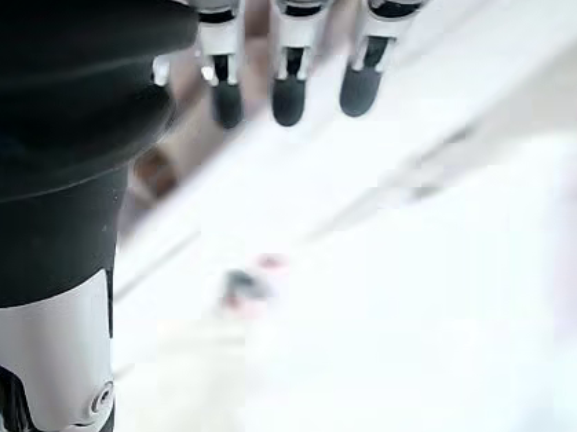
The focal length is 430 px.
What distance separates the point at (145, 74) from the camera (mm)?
~60 millimetres
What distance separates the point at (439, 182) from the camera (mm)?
~381 millimetres
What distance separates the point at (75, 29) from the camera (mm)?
~45 millimetres
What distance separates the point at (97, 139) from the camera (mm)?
~53 millimetres
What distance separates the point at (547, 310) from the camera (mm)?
~240 millimetres
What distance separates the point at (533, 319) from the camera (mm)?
~239 millimetres
